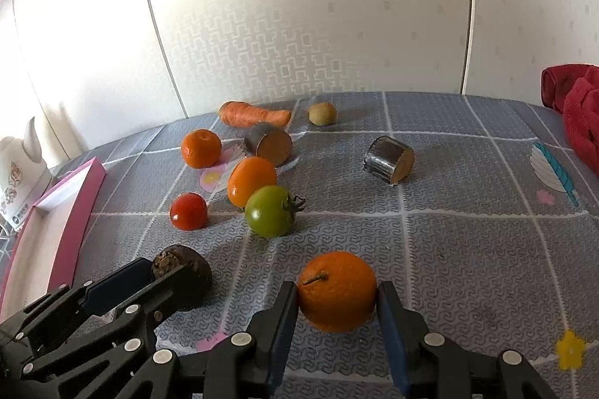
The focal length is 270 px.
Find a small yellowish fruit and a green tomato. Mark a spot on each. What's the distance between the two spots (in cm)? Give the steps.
Small yellowish fruit: at (321, 113), depth: about 25.2 cm
Green tomato: at (271, 207), depth: about 15.9 cm
Gap in the image plane: about 10.1 cm
Depth gap = 25.2 - 15.9 = 9.3 cm
Distance = sqrt(gap in the image plane^2 + depth gap^2) = sqrt(10.1^2 + 9.3^2) = 13.7 cm
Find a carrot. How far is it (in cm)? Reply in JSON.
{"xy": [239, 114], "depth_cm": 26.4}
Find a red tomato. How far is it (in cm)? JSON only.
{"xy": [189, 209], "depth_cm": 17.6}
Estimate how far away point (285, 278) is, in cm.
15.6
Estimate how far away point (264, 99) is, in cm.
32.8
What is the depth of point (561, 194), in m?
0.179
